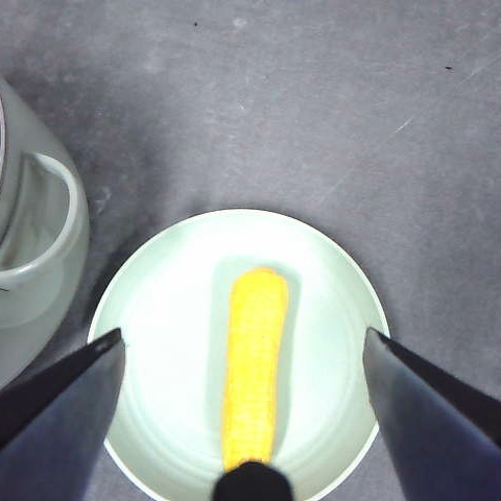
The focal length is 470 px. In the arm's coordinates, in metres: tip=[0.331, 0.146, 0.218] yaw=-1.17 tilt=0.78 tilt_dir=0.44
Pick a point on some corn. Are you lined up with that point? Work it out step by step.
Corn: pixel (259, 300)
Going straight down, the gripper lands at: (250, 399)
Offset right in the image ≈ 0.006 m
Offset up in the image ≈ 0.060 m
Image right, in the arm's axes = (cos(yaw), sin(yaw)) = (cos(-1.17), sin(-1.17)) = (0.390, -0.921)
Image up, in the arm's axes = (-sin(yaw), cos(yaw)) = (0.921, 0.390)
Move = offset right × image right + offset up × image up = 0.006 × (0.390, -0.921) + 0.060 × (0.921, 0.390) = (0.058, 0.018) m
Goal = tip + move = (0.331, 0.146) + (0.058, 0.018) = (0.389, 0.164) m
Distance to move = √(0.058² + 0.018²) = 0.061 m
Lined up (within 0.02 m)? 0.061 ≥ 0.02, so no
